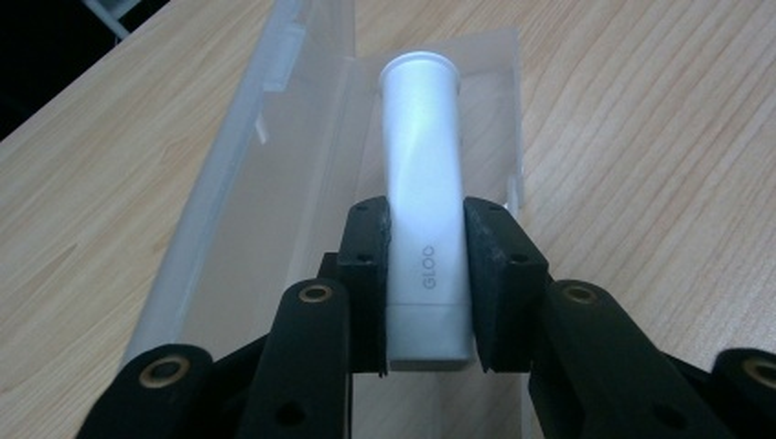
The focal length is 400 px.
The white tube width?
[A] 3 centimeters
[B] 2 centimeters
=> B
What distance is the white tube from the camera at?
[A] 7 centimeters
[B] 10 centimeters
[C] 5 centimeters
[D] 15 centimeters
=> B
